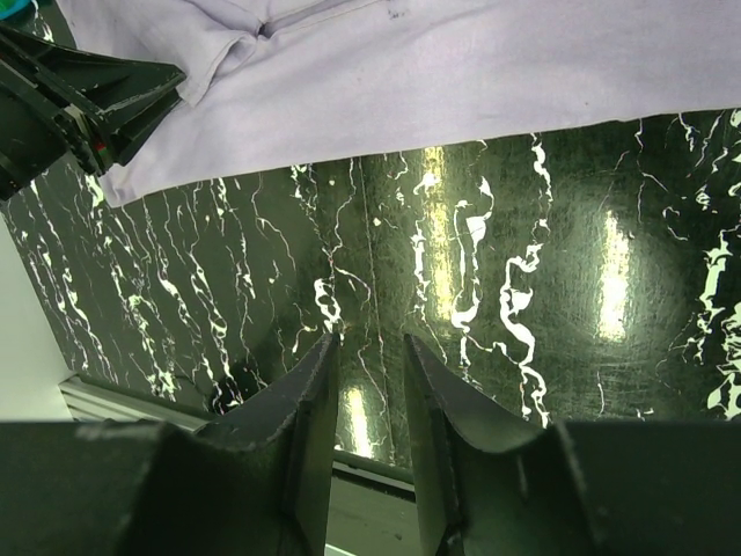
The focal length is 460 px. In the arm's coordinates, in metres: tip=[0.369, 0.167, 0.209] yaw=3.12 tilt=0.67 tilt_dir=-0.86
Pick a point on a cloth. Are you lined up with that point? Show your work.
Cloth: at (351, 78)
Spot straight below the gripper: (507, 212)
Error right in the picture ~ -0.114 m
Error up in the picture ~ 0.088 m
Picture right, in the arm's axes = (cos(yaw), sin(yaw)) = (cos(3.12), sin(3.12)) = (-1.000, 0.022)
Picture up, in the arm's axes = (-sin(yaw), cos(yaw)) = (-0.022, -1.000)
Move = error right * picture right + error up * picture up = -0.114 * (-1.000, 0.022) + 0.088 * (-0.022, -1.000) = (0.112, -0.091) m
Target = tip + move = (0.369, 0.167) + (0.112, -0.091) = (0.481, 0.076) m
Distance to move = sqrt(0.112**2 + (-0.091)**2) = 0.144 m
Lined up (within 0.02 m)? 0.144 >= 0.02, so no
